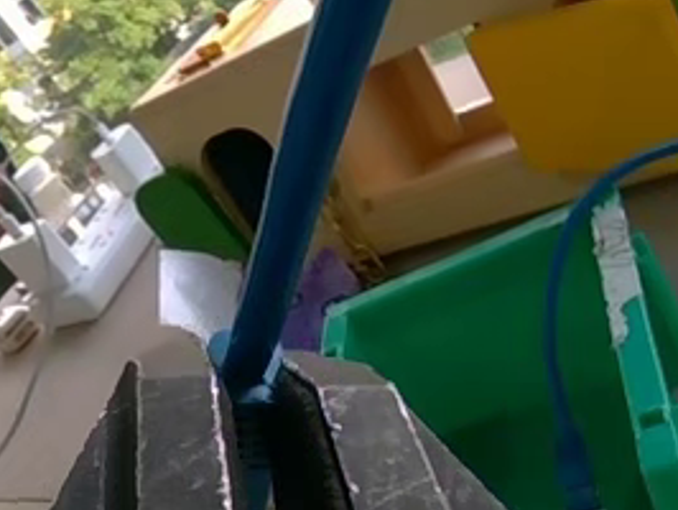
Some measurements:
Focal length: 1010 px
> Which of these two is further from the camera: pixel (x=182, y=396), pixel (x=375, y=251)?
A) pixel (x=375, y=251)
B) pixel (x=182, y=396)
A)
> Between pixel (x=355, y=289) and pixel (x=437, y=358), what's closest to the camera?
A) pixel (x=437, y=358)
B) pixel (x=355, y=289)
A)
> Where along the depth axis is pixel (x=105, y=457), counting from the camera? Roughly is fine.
3 inches
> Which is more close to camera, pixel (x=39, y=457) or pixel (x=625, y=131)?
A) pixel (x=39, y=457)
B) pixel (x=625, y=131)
B)
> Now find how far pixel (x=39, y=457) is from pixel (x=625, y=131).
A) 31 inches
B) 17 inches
B)
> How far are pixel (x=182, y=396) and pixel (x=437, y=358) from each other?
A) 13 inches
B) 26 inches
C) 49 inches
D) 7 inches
A)
